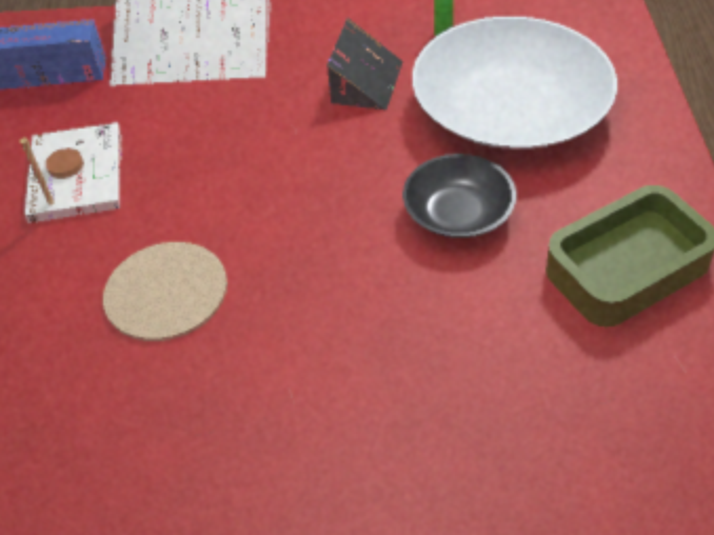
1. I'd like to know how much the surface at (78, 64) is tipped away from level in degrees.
90
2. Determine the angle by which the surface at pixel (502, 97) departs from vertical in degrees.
90
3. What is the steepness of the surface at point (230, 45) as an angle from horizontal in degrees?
20
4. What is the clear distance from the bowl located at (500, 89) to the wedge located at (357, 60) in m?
0.04
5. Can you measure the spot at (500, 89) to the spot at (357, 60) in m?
0.13
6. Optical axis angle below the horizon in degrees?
50
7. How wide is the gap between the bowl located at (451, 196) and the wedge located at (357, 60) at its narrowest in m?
0.09
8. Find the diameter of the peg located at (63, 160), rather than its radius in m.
0.03
